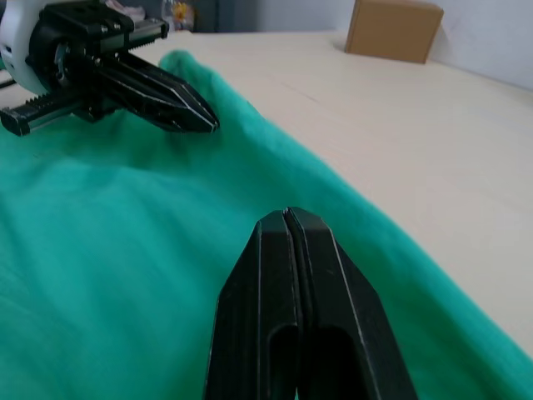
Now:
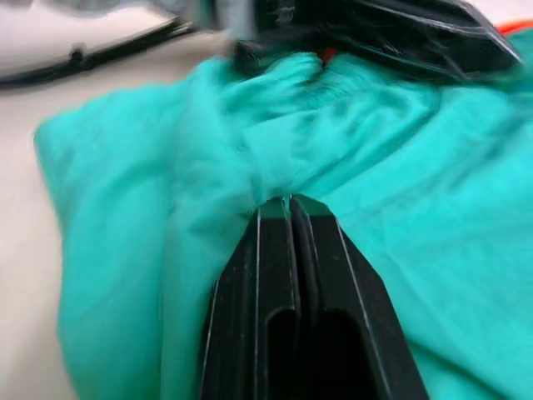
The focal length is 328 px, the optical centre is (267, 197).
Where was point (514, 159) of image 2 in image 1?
hidden
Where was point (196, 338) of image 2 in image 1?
on the gripper
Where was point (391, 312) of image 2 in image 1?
on the gripper
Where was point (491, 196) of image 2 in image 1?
hidden
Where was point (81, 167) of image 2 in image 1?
out of view
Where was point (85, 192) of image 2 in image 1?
out of view
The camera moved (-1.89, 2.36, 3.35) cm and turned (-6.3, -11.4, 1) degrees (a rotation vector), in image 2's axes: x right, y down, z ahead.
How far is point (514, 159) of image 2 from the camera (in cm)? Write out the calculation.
Match in image 1: hidden, so can't triangulate
Estimated depth ≈ 10.4 cm
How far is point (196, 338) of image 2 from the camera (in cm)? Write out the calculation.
Match in image 1: it moves with the camera, so can't triangulate
Estimated depth ≈ 6.4 cm
